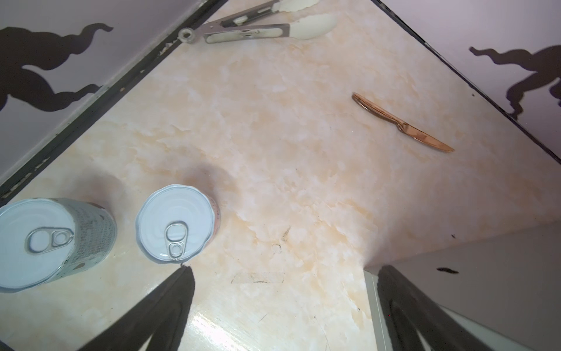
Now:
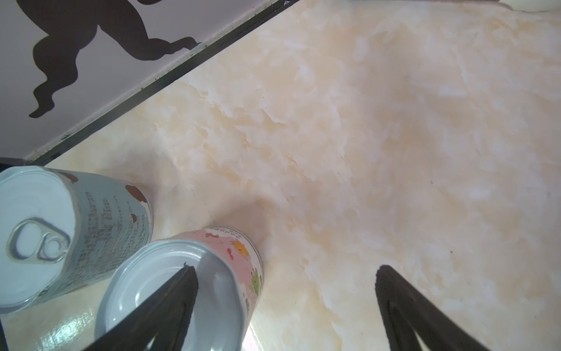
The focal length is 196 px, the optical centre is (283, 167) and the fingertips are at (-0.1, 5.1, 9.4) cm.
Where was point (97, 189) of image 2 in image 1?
[72, 203]
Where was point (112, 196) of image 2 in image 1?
[82, 206]
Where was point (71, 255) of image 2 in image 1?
[77, 236]
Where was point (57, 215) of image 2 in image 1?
[55, 221]
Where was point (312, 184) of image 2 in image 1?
[217, 159]
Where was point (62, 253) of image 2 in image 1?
[69, 238]
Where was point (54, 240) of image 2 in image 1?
[60, 234]
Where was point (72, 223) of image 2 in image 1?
[71, 219]
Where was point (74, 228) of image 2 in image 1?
[73, 222]
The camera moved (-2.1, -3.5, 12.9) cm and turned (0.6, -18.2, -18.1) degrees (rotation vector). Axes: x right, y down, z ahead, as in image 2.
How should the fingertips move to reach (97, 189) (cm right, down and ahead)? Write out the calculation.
In image 1: (72, 203)
Lens distortion: small
Corrected for the turn = (72, 203) rotated by (-0.6, 18.2, 18.1) degrees = (173, 153)
Shift in x = 173 - 97 = 76 px
Pixels from centre = 173 - 283 = -110 px
Depth = (focal length × move right - pixels from centre × move ahead) / shift = (196 × (-2.1) - (-110) × 12.9) / 76 = (-411.6 - (-1419)) / 76 = 1007.4 / 76 = 13.3 cm
Right of the camera = (x - centre x) × depth / focal length = (97 - 283) × 13.3 / 196 = -12.6 cm
Down from the camera = (y - centre y) × depth / focal length = (189 - 167) × 13.3 / 196 = 1.5 cm
Offset = (right, down, depth) - fingertips = (-12.6, 1.5, 13.3) - (-0.1, 5.1, 9.4) = (-12.5, -3.6, 3.9) cm
Would closing now pinch that exact spot? no
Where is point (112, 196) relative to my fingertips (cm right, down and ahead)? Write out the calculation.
In image 1: (82, 206)
Lens distortion: small
Corrected for the turn = (82, 206) rotated by (-0.6, 18.2, 18.1) degrees = (178, 157)
Shift in x = 178 - 112 = 66 px
Pixels from centre = 178 - 283 = -105 px
Depth = (focal length × move right - pixels from centre × move ahead) / shift = (196 × (-2.1) - (-105) × 12.9) / 66 = (-411.6 - (-1354.5)) / 66 = 942.9 / 66 = 14.3 cm
Right of the camera ≈ -12.6 cm
Down from the camera ≈ 2.0 cm
Offset = (right, down, depth) - fingertips = (-12.6, 2.0, 14.3) - (-0.1, 5.1, 9.4) = (-12.5, -3.1, 4.9) cm
Would closing now pinch that exact spot? no
